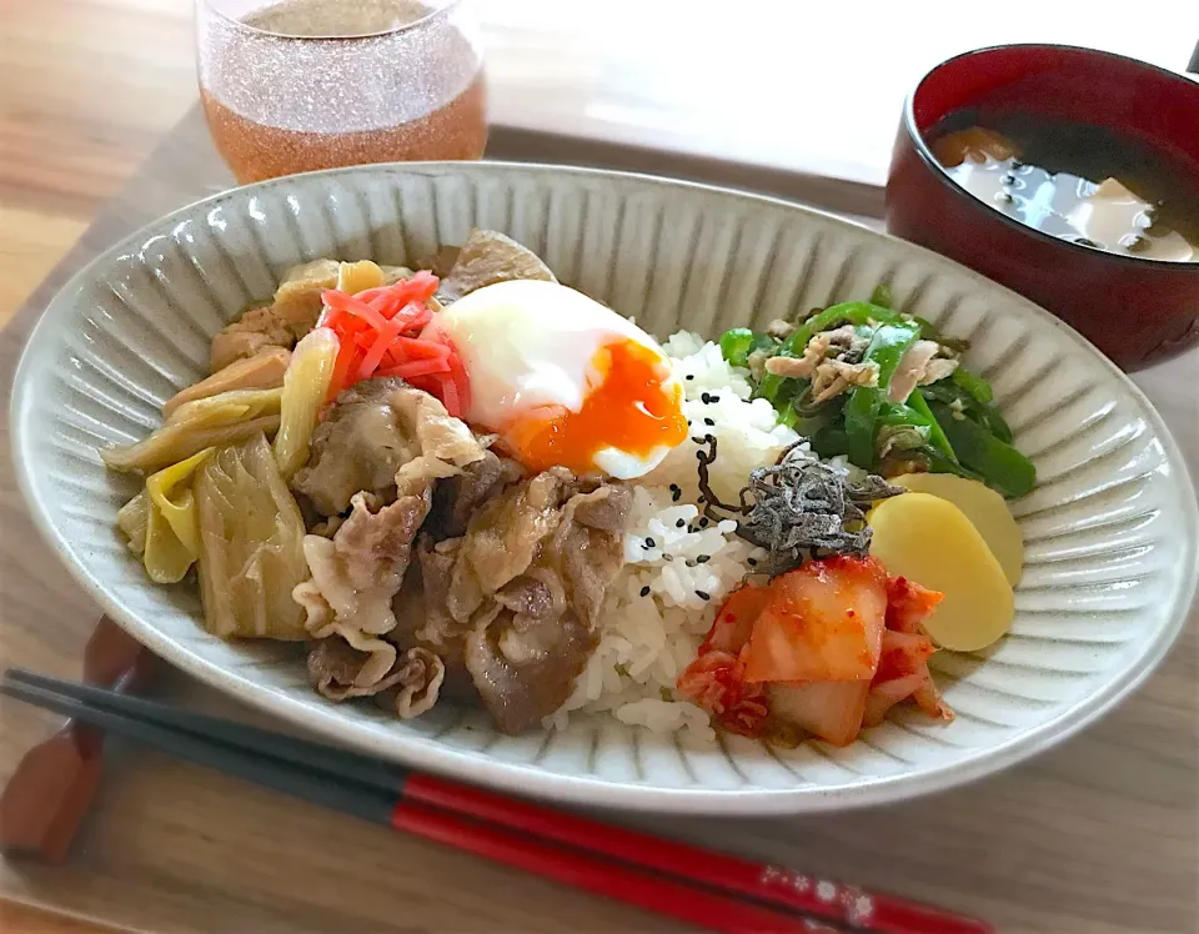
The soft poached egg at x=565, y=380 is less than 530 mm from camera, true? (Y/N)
Y
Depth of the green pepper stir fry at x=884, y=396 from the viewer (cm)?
30.8 cm
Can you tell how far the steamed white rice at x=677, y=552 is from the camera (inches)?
11.6 in
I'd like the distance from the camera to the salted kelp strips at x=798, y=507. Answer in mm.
278 mm
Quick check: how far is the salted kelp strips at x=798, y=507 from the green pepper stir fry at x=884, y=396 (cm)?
4.6 cm
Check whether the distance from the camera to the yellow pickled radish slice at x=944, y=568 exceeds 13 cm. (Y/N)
Y
